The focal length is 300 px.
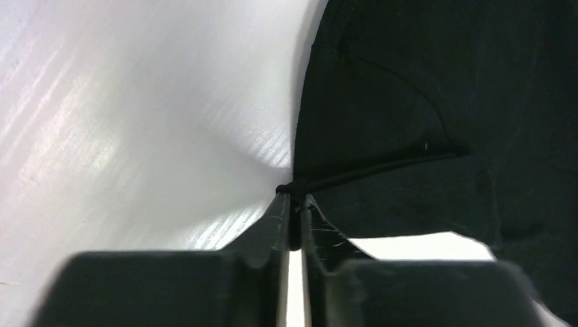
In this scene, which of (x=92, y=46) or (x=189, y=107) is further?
(x=189, y=107)

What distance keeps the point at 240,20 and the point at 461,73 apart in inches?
5.30

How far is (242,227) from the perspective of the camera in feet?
0.509

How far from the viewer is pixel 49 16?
0.329 ft

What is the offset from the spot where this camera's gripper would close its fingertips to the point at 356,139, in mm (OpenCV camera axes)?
(34, -32, 14)

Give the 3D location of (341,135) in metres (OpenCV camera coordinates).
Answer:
(0.026, -0.015, 0.160)

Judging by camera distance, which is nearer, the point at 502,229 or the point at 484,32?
the point at 484,32

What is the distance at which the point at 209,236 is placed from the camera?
0.489ft

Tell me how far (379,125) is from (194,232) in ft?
0.374

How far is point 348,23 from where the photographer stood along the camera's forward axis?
146 millimetres

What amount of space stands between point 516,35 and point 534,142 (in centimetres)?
8.6

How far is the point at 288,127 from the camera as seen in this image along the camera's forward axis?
0.151 metres

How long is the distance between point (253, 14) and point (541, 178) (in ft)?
0.842

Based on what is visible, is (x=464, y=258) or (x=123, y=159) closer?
(x=123, y=159)

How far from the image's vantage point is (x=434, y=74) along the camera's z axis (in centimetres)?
16.9

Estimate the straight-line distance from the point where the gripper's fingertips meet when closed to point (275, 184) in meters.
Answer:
0.014

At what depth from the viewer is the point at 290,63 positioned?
5.54 inches

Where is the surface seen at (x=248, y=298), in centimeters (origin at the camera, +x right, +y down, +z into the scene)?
(-0.6, 1.9, 4.2)

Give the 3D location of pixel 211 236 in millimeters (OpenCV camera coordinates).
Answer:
(-42, 37, 150)

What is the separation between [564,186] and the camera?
0.247 metres

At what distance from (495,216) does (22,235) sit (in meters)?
0.287

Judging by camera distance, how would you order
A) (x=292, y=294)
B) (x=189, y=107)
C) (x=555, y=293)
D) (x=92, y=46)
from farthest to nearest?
(x=555, y=293), (x=292, y=294), (x=189, y=107), (x=92, y=46)

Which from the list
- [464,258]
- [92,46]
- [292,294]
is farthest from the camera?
[464,258]

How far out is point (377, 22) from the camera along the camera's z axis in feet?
0.499

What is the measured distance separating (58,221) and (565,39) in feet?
1.030

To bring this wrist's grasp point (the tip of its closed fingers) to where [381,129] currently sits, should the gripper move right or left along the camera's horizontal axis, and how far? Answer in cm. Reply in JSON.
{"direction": "right", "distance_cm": 4.9}

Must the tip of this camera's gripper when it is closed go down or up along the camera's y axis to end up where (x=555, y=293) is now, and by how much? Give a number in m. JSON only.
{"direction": "down", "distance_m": 0.108}
